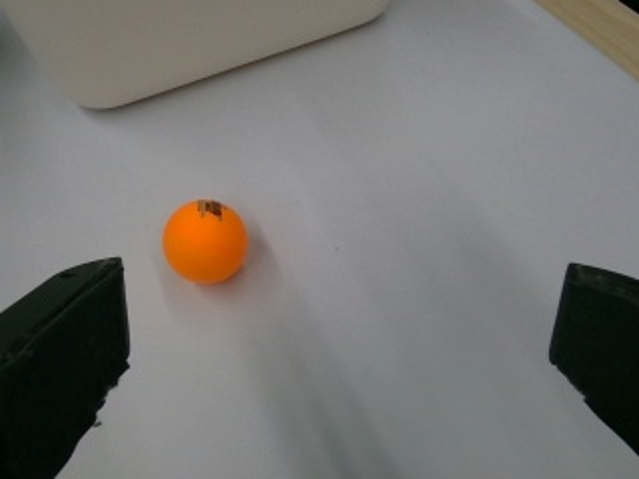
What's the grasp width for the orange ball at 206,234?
Approximately 3.7 centimetres.

